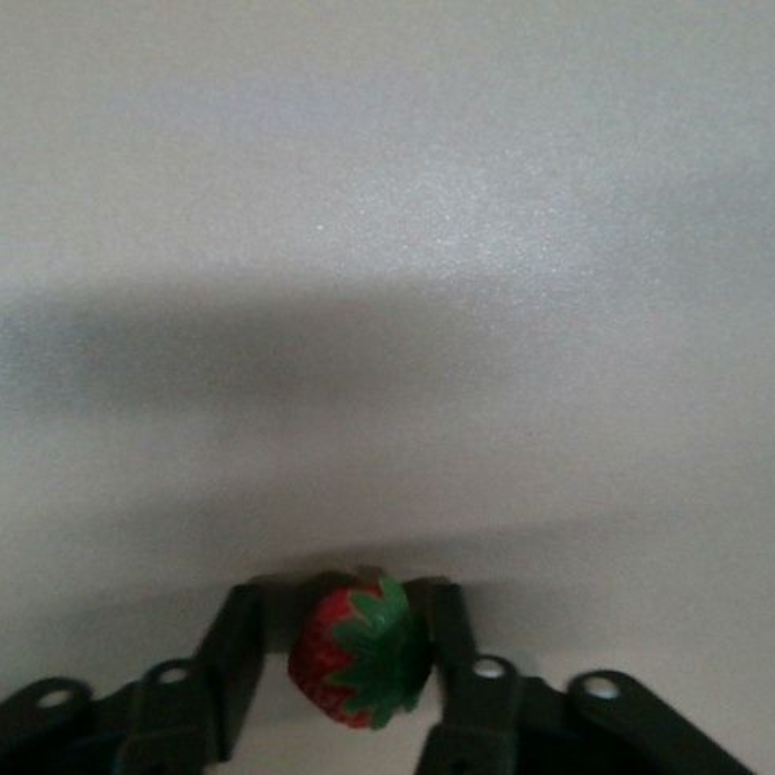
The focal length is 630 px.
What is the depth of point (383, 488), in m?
0.15
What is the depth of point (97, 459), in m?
0.15
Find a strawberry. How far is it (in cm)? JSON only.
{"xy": [360, 657], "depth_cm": 13.3}
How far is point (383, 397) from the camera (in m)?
0.15
